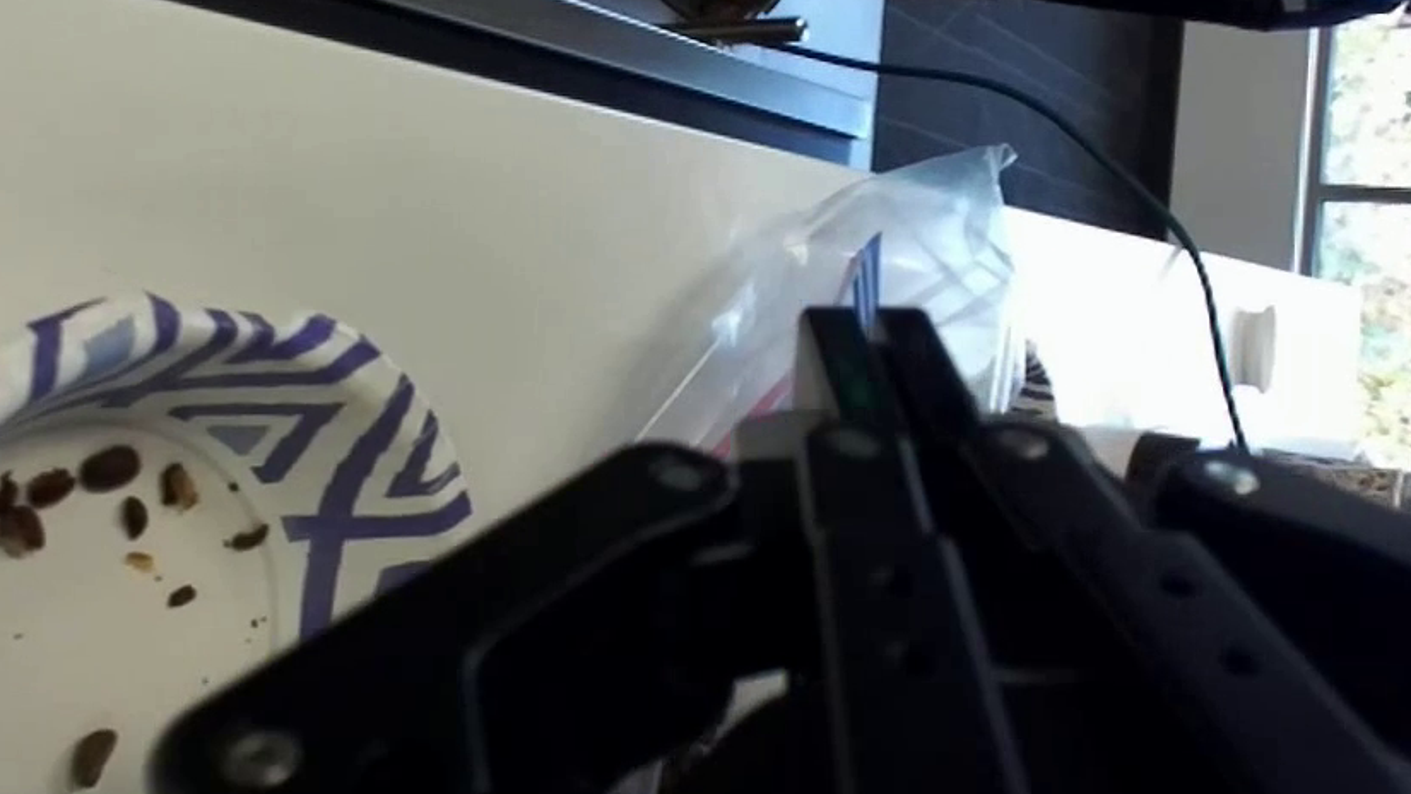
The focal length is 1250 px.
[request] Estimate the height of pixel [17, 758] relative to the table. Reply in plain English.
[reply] Its height is 0.0 cm.
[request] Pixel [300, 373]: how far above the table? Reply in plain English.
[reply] Its height is 3.1 cm.
